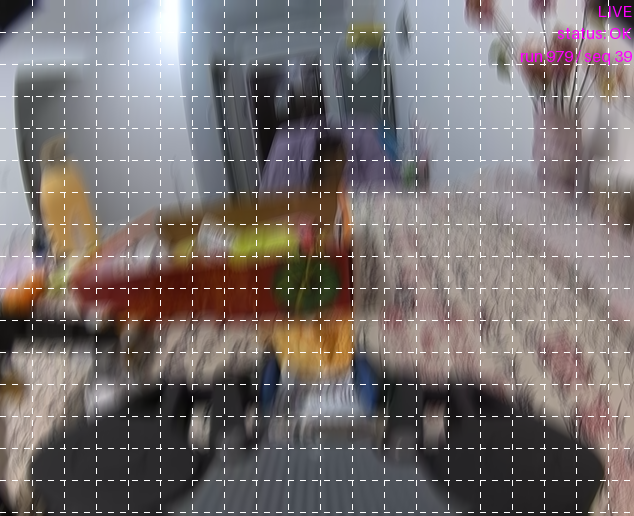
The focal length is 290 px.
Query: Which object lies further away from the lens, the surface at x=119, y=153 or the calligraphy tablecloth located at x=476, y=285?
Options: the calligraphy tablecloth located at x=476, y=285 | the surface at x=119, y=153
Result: the surface at x=119, y=153
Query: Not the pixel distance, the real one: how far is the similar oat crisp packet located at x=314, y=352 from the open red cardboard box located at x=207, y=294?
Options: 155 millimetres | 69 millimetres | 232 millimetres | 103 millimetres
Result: 155 millimetres
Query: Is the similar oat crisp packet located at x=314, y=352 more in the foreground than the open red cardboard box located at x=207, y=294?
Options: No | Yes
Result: Yes
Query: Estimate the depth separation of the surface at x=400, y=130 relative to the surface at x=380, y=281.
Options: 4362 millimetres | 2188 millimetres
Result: 2188 millimetres
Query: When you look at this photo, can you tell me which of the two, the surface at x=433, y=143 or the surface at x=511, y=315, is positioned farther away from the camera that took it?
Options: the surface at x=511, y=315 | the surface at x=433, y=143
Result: the surface at x=433, y=143
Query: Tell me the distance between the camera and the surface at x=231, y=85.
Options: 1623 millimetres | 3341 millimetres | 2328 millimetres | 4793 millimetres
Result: 3341 millimetres
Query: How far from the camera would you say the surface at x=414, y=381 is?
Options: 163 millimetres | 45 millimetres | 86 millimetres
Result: 86 millimetres
